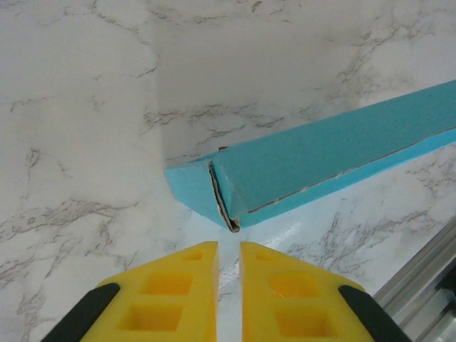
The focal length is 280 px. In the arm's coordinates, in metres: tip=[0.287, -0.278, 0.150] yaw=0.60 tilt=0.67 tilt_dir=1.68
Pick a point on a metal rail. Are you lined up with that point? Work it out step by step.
Metal rail: pixel (420, 274)
Spot straight below the gripper: (171, 216)
Gap right in the image ≈ 0.281 m
Gap up in the image ≈ -0.074 m
Image right, in the arm's axes = (cos(yaw), sin(yaw)) = (cos(0.60), sin(0.60)) = (0.825, 0.565)
Image up, in the arm's axes = (-sin(yaw), cos(yaw)) = (-0.565, 0.825)
Move = gap right * image right + gap up * image up = 0.281 * (0.825, 0.565) + (-0.074) * (-0.565, 0.825) = (0.274, 0.098) m
Goal = tip + move = (0.287, -0.278) + (0.274, 0.098) = (0.561, -0.180) m
Length of the move = sqrt(0.274^2 + 0.098^2) = 0.291 m
Lined up (within 0.02 m)? 0.291 >= 0.02, so no
